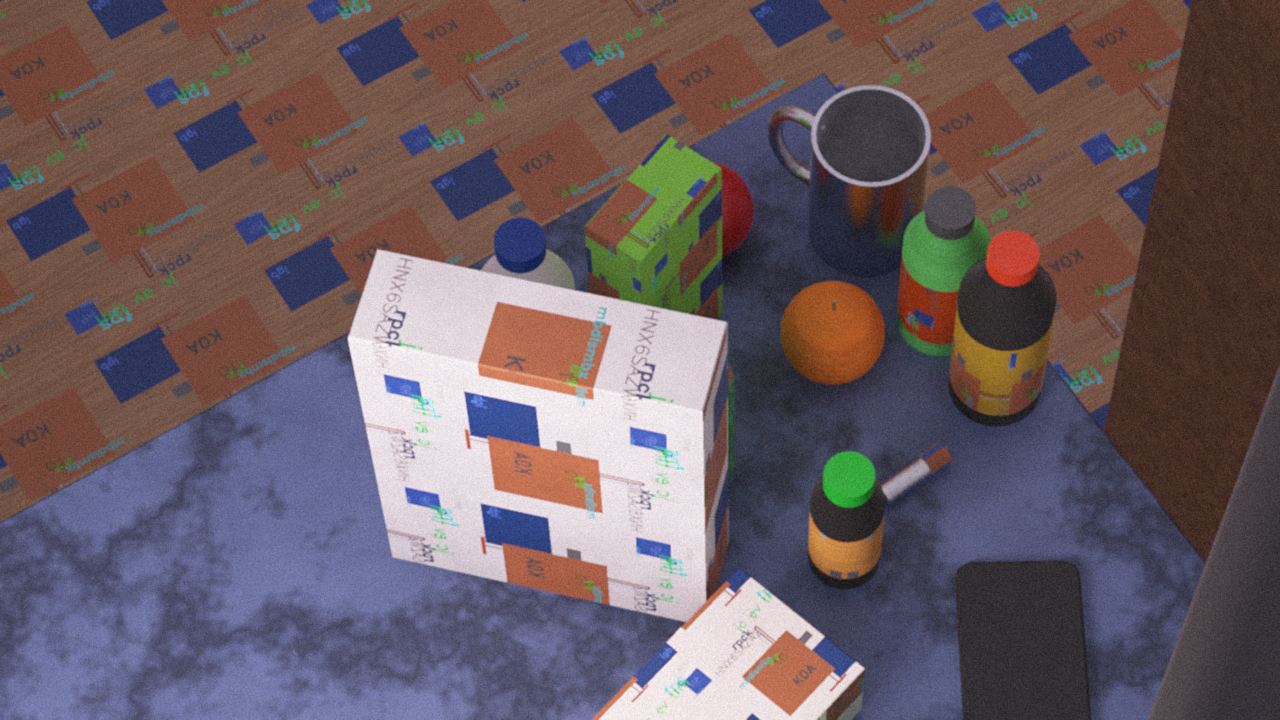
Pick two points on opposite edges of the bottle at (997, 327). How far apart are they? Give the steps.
Physical size: about 5.6 cm
Edge pixels: (955, 322), (1050, 334)
Size in the image = sqrt((1050 - 955)^2 + (334 - 322)^2) = 96 px
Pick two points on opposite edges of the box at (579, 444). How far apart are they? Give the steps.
Physical size: about 21.8 cm
Edge pixels: (360, 399), (727, 476)
Size in the image = sqrt((727 - 360)^2 + (476 - 399)^2) = 375 px
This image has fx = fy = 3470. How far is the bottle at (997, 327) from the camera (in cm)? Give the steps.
Distance from the camera = focal length * physical size / size in the image = 3470 * 5.6 / 96 = 202.4 cm
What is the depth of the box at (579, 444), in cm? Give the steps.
Distance from the camera = focal length * physical size / size in the image = 3470 * 21.8 / 375 = 201.7 cm
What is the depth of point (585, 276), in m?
2.21
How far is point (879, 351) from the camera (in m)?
2.14
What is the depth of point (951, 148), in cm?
333.9
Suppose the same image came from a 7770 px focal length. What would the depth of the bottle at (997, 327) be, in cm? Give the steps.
Distance from the camera = focal length * physical size / size in the image = 7770 * 5.6 / 96 = 453.2 cm
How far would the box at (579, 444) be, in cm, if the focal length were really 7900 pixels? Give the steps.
Distance from the camera = focal length * physical size / size in the image = 7900 * 21.8 / 375 = 459.3 cm
